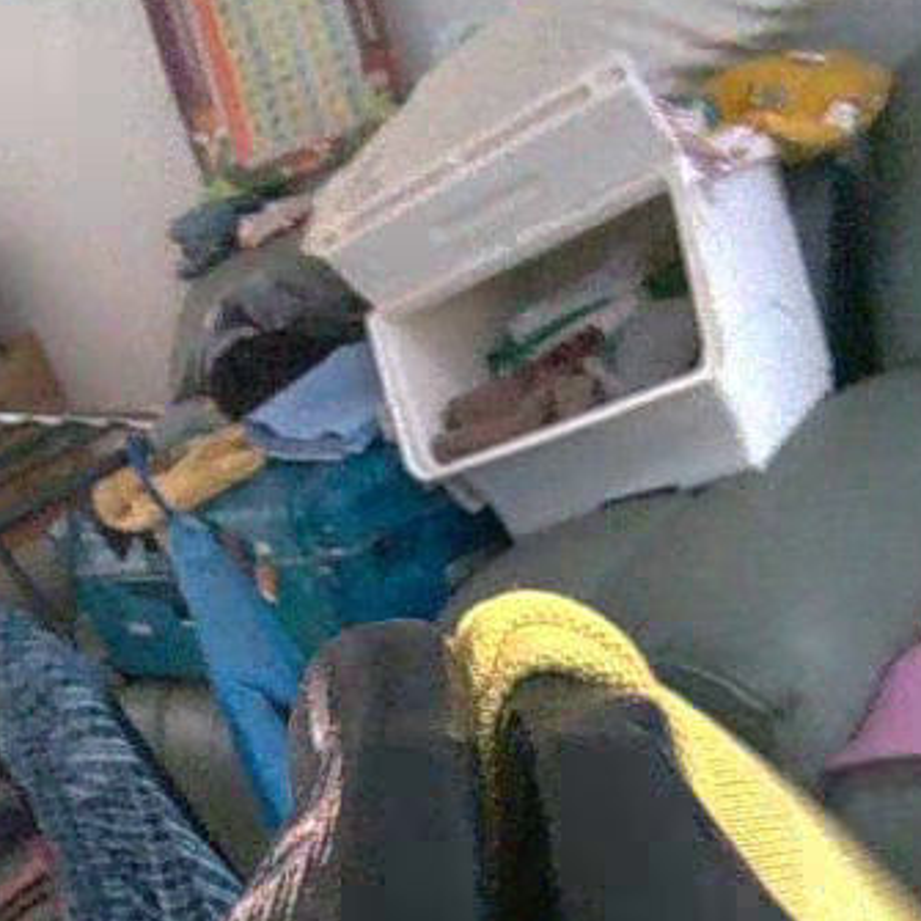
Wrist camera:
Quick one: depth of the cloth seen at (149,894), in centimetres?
80.3 cm.

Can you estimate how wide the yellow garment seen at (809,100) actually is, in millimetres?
114 mm.

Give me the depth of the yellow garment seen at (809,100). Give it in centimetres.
115.6 cm.

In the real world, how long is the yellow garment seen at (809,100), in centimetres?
17.1 cm.

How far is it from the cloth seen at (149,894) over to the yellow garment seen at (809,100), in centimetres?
102.0 cm.

